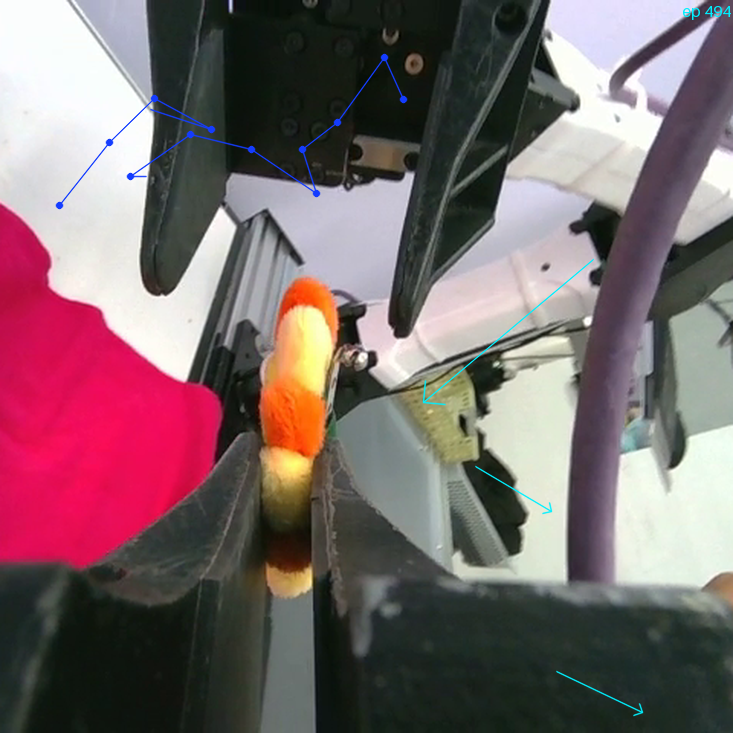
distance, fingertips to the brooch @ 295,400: 31 millimetres
